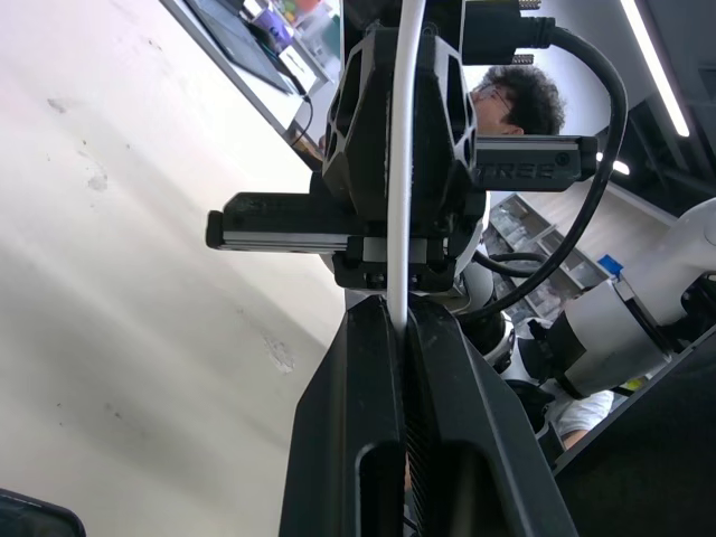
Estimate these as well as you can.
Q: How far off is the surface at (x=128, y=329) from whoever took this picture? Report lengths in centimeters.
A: Close to 18.7 cm.
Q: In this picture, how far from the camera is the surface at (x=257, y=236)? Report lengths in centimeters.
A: Looks like 14.1 cm.
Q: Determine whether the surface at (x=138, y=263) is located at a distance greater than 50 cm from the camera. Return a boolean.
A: False
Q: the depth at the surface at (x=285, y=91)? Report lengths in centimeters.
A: It's roughly 99.1 cm from the lens.
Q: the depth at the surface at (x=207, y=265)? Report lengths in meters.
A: About 0.268 m from the camera.
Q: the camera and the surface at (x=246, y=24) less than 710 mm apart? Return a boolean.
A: False
